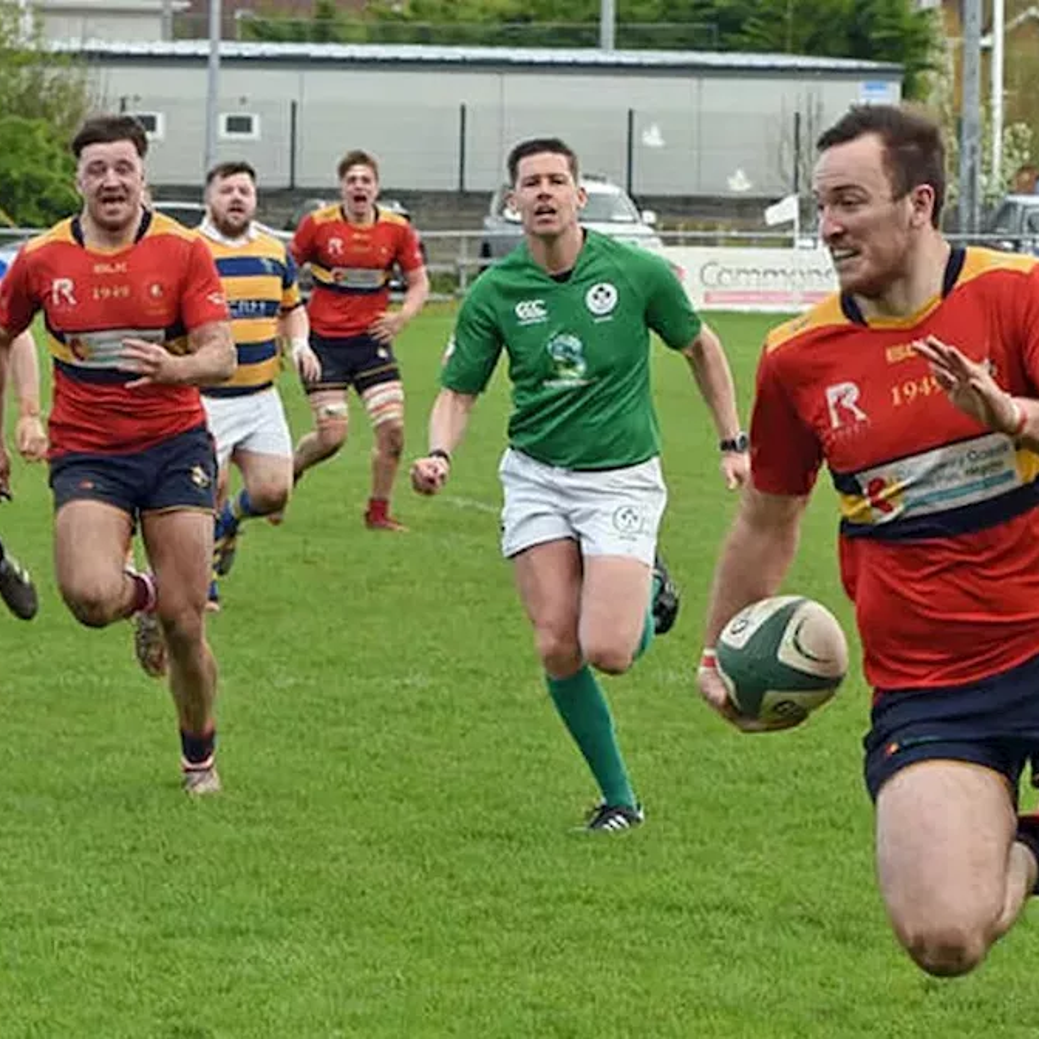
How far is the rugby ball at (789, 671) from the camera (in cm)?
671.5
